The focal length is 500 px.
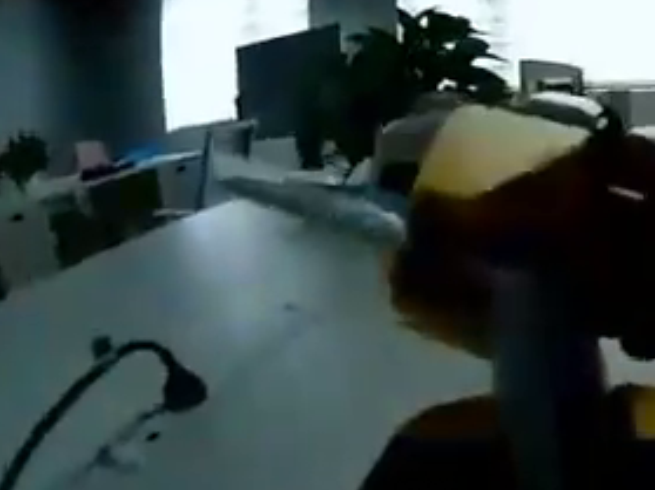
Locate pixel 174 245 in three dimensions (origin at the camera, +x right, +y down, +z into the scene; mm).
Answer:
(-283, 7, 871)

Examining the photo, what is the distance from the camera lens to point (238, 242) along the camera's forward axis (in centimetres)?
81.7

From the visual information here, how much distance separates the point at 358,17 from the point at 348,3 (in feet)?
0.390

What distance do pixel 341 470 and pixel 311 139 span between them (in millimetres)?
722

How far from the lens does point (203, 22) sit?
3.615 metres

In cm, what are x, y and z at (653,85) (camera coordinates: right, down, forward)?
(149.9, -76.1, 186.7)

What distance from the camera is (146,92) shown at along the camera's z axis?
428.1cm

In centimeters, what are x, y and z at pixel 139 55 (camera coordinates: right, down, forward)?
(-193.3, -161.3, 424.4)

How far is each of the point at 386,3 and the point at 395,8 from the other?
0.239ft

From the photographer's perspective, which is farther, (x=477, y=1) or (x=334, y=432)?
(x=477, y=1)

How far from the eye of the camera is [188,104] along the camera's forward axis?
3.941m

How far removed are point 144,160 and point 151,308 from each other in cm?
296.7

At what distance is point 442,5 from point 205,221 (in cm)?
207.6

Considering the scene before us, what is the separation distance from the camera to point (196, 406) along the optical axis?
0.367m

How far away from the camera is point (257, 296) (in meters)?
0.573

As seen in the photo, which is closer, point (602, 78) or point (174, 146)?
point (602, 78)

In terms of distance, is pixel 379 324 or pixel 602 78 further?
pixel 602 78

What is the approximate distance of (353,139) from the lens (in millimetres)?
911

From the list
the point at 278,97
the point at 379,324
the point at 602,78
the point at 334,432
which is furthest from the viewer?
the point at 278,97

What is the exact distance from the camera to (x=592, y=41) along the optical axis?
202.2 centimetres

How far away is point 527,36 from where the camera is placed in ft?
7.284

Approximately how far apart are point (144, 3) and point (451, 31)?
4179 mm

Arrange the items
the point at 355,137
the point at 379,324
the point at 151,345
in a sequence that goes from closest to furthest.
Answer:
the point at 151,345 → the point at 379,324 → the point at 355,137
